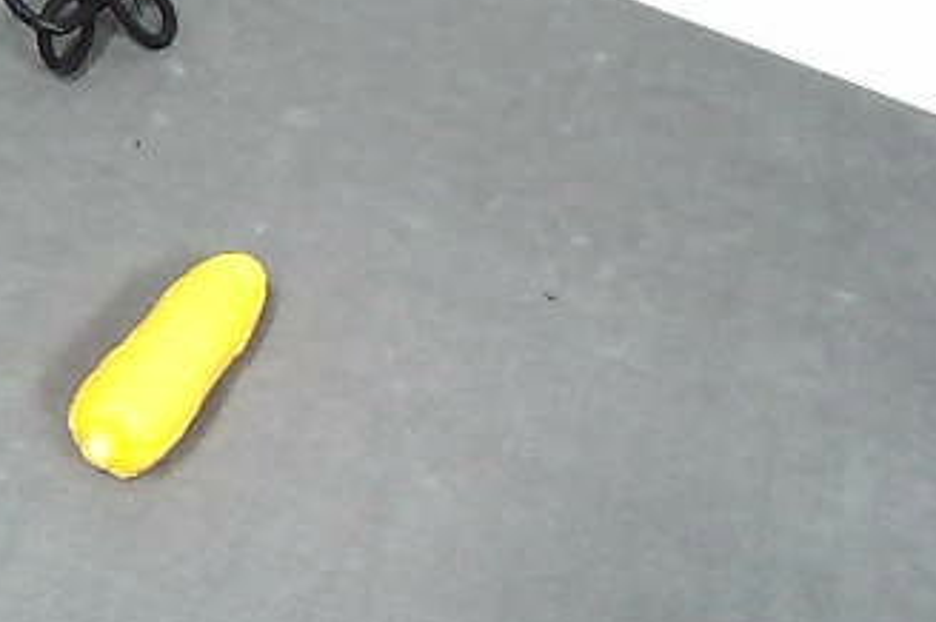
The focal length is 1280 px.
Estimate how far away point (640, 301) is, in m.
0.67
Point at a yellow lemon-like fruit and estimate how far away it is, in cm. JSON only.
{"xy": [144, 392], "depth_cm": 50.9}
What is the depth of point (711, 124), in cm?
77.2
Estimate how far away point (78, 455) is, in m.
0.53
